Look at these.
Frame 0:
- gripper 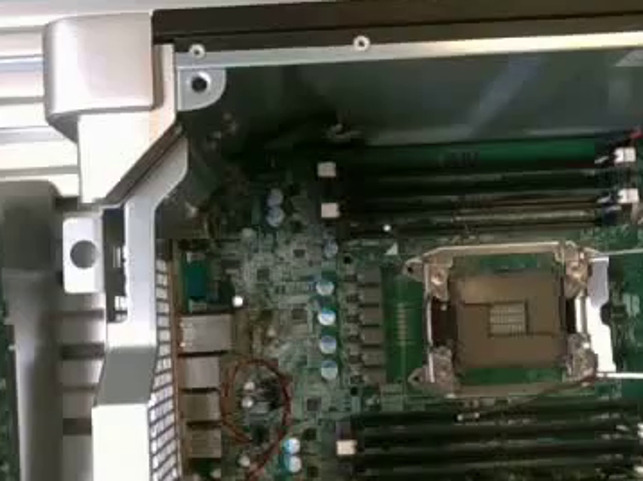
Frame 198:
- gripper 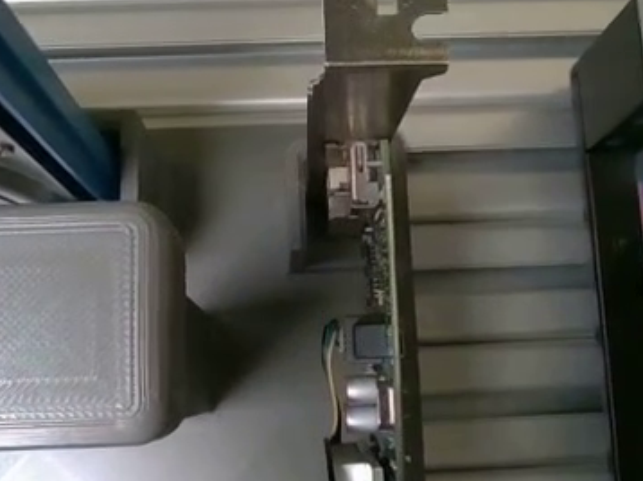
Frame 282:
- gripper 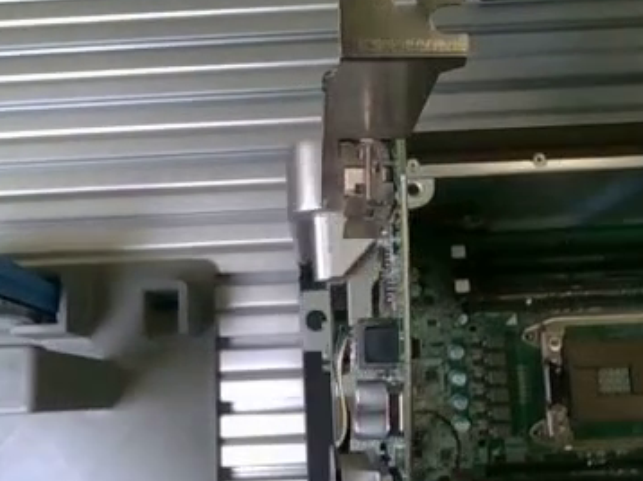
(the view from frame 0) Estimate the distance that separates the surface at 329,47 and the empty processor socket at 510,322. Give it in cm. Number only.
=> 19.5
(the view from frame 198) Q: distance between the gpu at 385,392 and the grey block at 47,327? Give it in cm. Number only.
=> 8.0
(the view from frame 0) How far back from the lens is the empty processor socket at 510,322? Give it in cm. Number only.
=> 35.8
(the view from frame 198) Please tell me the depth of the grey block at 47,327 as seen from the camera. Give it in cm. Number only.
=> 7.8
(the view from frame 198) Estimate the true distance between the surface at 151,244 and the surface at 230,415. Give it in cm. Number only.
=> 14.3
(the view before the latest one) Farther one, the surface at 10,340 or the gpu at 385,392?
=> gpu at 385,392
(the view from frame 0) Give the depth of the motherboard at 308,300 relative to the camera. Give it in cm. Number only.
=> 35.9
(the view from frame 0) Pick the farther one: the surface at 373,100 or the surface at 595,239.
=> surface at 595,239
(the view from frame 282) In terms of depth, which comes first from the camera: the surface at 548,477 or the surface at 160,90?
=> surface at 548,477
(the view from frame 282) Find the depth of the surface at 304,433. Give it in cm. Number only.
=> 42.4
